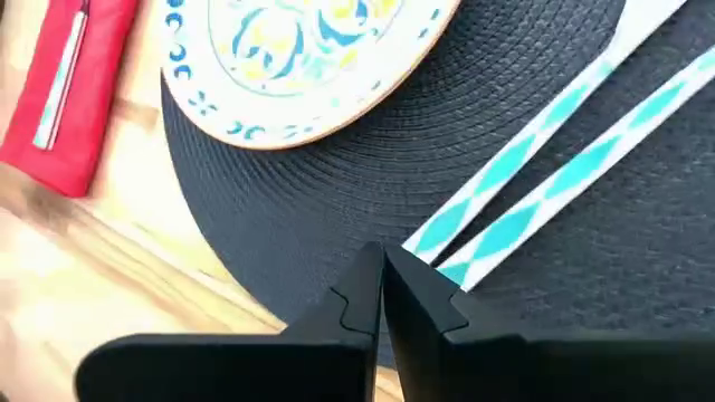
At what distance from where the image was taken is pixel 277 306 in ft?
0.66

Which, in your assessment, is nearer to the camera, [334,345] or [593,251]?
[334,345]

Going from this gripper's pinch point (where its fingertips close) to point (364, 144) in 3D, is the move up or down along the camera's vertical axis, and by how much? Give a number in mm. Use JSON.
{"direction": "up", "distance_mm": 47}

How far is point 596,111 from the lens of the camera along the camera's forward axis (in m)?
0.14

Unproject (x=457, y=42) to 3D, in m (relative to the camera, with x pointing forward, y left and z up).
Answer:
(0.168, -0.048, 0.073)

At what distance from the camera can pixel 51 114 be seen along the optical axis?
295 mm

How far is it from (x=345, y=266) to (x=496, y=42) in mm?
125

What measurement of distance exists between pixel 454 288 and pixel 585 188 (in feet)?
0.33

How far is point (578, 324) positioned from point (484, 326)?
0.347ft

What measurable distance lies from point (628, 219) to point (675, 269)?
22 mm

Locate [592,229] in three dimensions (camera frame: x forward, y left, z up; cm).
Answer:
(14.0, -9.2, -1.1)

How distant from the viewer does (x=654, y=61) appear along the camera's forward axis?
0.14 m

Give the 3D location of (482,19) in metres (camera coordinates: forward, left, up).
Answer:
(0.164, -0.058, 0.082)

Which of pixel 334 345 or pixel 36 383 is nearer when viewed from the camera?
pixel 334 345

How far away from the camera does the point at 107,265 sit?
279 mm

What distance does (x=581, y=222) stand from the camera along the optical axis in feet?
0.47

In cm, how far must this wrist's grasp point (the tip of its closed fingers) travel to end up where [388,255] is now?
1.5

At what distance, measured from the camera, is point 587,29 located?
146 mm

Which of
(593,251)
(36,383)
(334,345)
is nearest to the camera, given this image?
(334,345)

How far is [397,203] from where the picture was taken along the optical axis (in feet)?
0.58

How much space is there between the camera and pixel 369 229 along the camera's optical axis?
0.18 metres

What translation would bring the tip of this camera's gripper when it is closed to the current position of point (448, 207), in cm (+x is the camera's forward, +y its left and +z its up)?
(5.5, -3.2, 1.6)

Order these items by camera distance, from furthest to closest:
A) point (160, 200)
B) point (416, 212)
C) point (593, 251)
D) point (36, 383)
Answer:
point (36, 383) > point (160, 200) > point (416, 212) > point (593, 251)

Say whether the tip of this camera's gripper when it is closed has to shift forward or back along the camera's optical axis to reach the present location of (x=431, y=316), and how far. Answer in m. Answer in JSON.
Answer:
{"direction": "back", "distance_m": 0.045}

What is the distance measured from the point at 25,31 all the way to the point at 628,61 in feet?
1.72

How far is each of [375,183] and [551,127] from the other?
80mm

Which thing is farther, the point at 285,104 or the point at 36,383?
the point at 36,383
